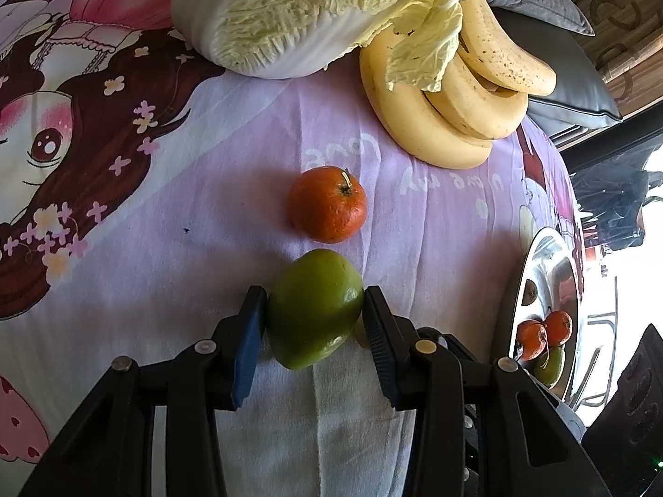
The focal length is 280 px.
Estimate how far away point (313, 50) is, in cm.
11.4
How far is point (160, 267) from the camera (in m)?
0.111
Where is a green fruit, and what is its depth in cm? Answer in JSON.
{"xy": [313, 308], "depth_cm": 10.5}
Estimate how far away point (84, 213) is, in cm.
10.0
